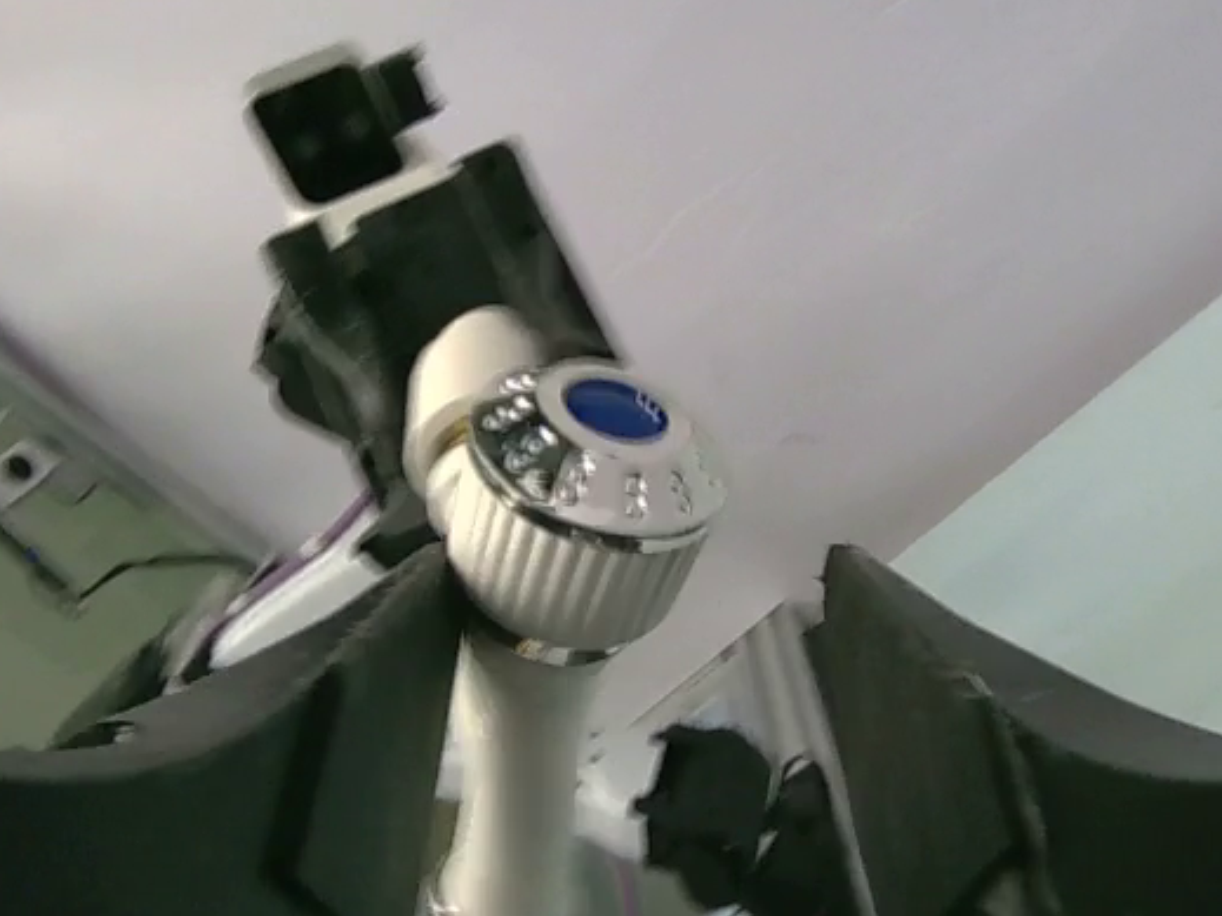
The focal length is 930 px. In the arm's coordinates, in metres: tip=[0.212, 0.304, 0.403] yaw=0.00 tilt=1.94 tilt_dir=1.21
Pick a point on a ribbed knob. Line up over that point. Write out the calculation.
Ribbed knob: at (592, 490)
Spot straight below the gripper: below the image
Gap right in the image ≈ 0.007 m
Gap up in the image ≈ -0.012 m (measured in the arm's xy plane; from this camera angle, the point appears above the landing spot)
Image right, in the arm's axes = (cos(yaw), sin(yaw)) = (cos(0.00), sin(0.00)) = (1.000, 0.000)
Image up, in the arm's axes = (-sin(yaw), cos(yaw)) = (0.000, 1.000)
Move = gap right · image right + gap up · image up = 0.007 · (1.000, 0.000) + (-0.012) · (0.000, 1.000) = (0.007, -0.012) m
Goal = tip + move = (0.212, 0.304) + (0.007, -0.012) = (0.219, 0.292) m
Length of the move = √(0.007² + (-0.012)²) = 0.014 m
Lined up to begin with (within 0.02 m)? 0.014 < 0.02, so yes
